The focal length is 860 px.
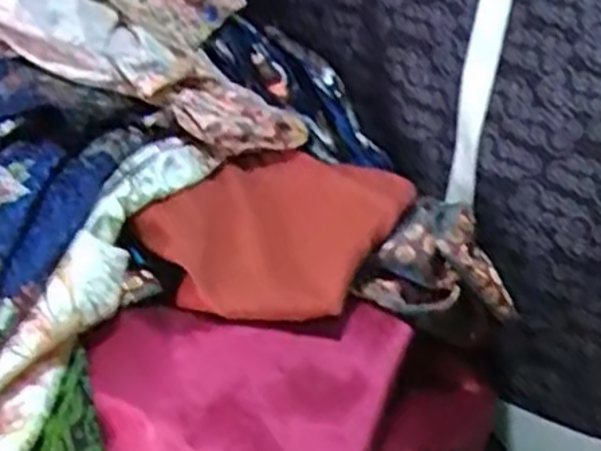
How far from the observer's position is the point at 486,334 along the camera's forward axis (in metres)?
0.836

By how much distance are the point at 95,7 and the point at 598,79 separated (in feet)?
1.630

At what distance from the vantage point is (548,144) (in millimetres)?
810

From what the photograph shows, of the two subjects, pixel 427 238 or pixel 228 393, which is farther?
pixel 427 238

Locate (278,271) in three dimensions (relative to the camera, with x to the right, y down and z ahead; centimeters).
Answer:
(-1.8, 3.7, 69.5)

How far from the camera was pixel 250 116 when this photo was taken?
2.556 ft

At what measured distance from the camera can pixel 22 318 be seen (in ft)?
1.873

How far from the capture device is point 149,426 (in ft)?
1.873

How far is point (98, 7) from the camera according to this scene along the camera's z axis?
2.900 ft

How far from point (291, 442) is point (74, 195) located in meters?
0.242

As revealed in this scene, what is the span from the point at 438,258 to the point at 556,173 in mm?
145

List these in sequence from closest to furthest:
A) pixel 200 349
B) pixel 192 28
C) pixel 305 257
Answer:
pixel 200 349 → pixel 305 257 → pixel 192 28

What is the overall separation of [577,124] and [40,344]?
505mm

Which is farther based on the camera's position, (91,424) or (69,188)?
(69,188)

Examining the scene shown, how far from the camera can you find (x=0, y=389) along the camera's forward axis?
55.6 centimetres

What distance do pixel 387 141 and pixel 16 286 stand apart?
20.28 inches

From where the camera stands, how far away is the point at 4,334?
563mm

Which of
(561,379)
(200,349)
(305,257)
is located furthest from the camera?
(561,379)

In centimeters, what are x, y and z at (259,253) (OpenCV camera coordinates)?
(-3.3, 2.2, 70.3)

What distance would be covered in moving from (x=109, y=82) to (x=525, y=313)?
464 millimetres

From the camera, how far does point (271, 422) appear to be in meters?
0.598

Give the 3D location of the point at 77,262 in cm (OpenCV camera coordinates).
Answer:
(-15.8, 2.6, 60.6)

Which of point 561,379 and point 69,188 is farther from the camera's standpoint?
point 561,379
